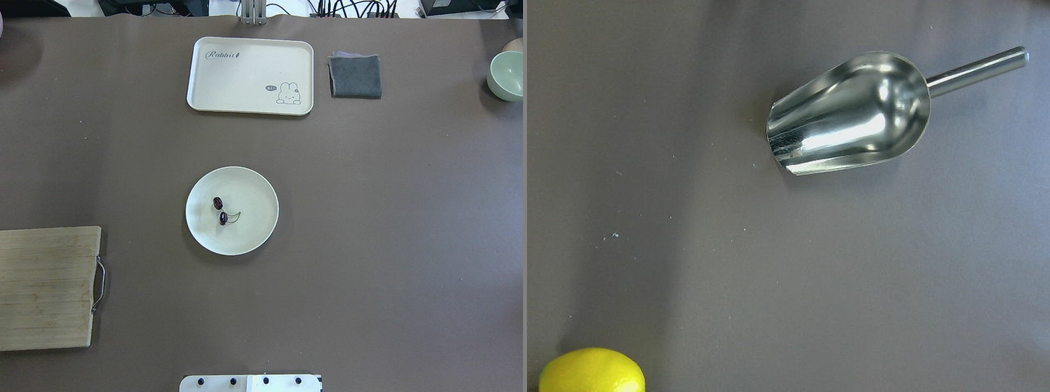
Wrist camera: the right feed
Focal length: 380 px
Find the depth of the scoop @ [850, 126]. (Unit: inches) Roughly 13.8 in
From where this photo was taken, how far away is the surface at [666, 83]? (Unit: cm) Roughly 35.1 cm
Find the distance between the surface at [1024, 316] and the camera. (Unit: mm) Roughly 406 mm
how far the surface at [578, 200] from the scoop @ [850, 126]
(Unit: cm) Roughly 25.9 cm
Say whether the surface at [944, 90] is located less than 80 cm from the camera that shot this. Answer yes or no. Yes
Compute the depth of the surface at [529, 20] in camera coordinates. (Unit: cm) Roughly 33.4 cm
